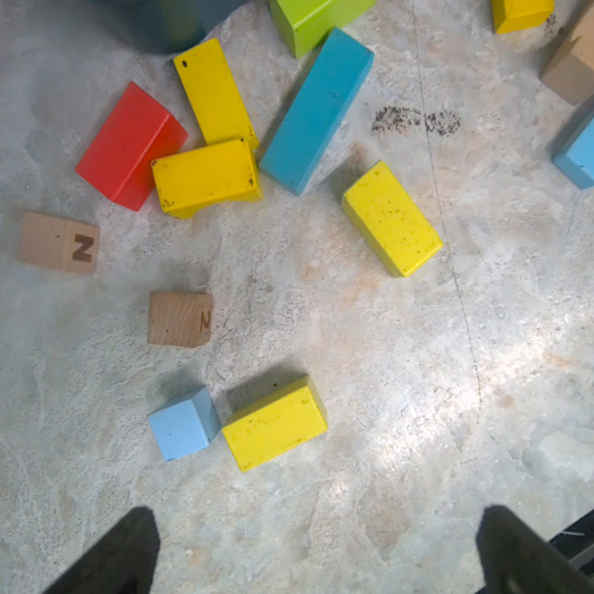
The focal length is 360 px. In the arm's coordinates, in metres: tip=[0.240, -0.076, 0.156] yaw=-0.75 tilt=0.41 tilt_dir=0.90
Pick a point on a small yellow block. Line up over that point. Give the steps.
Small yellow block: at (204, 176)
Spot straight below the gripper: (325, 379)
Gap right in the image ≈ -0.069 m
Gap up in the image ≈ 0.117 m
Image right, in the arm's axes = (cos(yaw), sin(yaw)) = (cos(-0.75), sin(-0.75)) = (0.732, -0.682)
Image up, in the arm's axes = (-sin(yaw), cos(yaw)) = (0.682, 0.732)
Move = gap right × image right + gap up × image up = -0.069 × (0.732, -0.682) + 0.117 × (0.682, 0.732) = (0.029, 0.133) m
Goal = tip + move = (0.240, -0.076) + (0.029, 0.133) = (0.269, 0.057) m
Distance to move = √(0.029² + 0.133²) = 0.136 m
Lined up before the move (within 0.02 m)? 0.136 ≥ 0.02, so no
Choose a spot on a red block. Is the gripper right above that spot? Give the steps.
Red block: at (140, 134)
Spot straight below the gripper: (325, 379)
Gap right in the image ≈ -0.105 m
Gap up in the image ≈ 0.139 m
Image right, in the arm's axes = (cos(yaw), sin(yaw)) = (cos(-0.75), sin(-0.75)) = (0.732, -0.682)
Image up, in the arm's axes = (-sin(yaw), cos(yaw)) = (0.682, 0.732)
Move = gap right × image right + gap up × image up = -0.105 × (0.732, -0.682) + 0.139 × (0.682, 0.732) = (0.018, 0.173) m
Goal = tip + move = (0.240, -0.076) + (0.018, 0.173) = (0.258, 0.097) m
Distance to move = √(0.018² + 0.173²) = 0.174 m
Lined up (within 0.02 m)? 0.174 ≥ 0.02, so no
